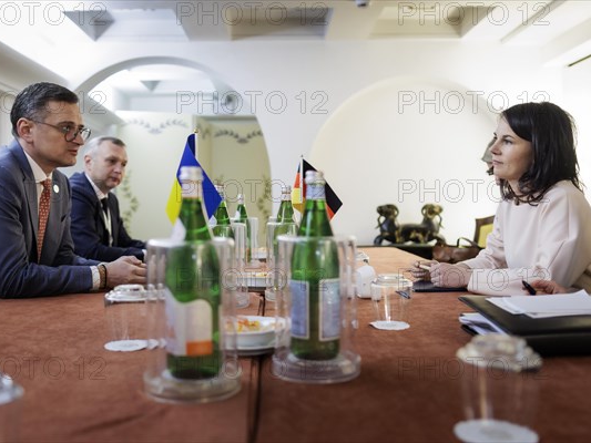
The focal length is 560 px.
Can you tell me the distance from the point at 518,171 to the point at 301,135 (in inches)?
140

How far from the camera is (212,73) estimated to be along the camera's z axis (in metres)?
5.55

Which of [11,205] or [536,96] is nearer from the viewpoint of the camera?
[11,205]

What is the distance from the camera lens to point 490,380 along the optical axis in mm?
666

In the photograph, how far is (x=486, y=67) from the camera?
18.5ft

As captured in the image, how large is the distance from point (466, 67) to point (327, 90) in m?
1.42

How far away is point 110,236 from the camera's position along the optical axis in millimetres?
3605

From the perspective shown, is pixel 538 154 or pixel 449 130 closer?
pixel 538 154

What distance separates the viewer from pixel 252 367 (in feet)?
3.11

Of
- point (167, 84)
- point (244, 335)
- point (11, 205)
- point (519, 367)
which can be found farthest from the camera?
point (167, 84)

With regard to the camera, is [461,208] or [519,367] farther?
[461,208]

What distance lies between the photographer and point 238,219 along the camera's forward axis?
7.71ft

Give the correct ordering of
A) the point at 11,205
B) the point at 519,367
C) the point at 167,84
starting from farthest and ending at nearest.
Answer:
1. the point at 167,84
2. the point at 11,205
3. the point at 519,367

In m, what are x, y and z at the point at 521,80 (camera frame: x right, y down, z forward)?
(2.28, -1.42, 5.65)

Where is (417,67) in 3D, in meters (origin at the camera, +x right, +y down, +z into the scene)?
(1.22, -1.55, 5.60)

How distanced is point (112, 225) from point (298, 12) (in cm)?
279

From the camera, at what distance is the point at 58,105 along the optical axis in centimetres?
223

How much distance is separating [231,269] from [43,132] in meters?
1.57

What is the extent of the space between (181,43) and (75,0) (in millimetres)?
1109

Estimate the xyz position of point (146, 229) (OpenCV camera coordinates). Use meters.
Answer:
(-2.30, 0.13, 8.59)

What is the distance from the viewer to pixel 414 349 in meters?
1.09

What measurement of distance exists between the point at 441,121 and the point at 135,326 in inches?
214

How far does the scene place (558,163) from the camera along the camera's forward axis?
1995 mm
